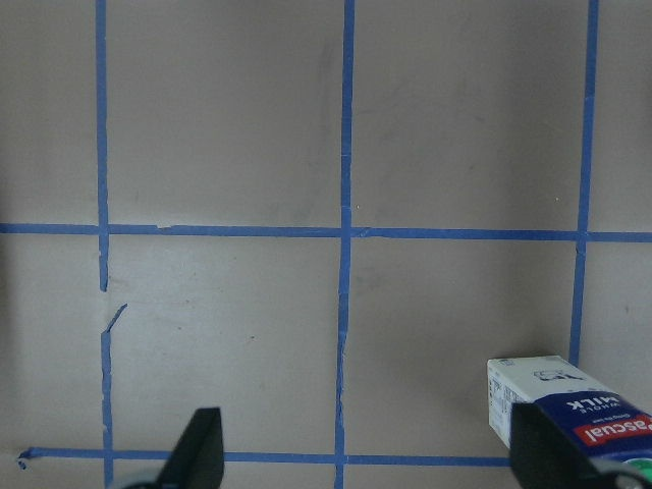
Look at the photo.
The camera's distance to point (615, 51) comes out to 46 cm.
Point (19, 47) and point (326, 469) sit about 53 cm from each other.
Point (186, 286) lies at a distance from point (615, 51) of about 48 cm.
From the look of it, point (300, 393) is 49 cm from the camera.
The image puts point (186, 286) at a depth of 48 cm.
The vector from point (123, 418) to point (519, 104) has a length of 51 cm.
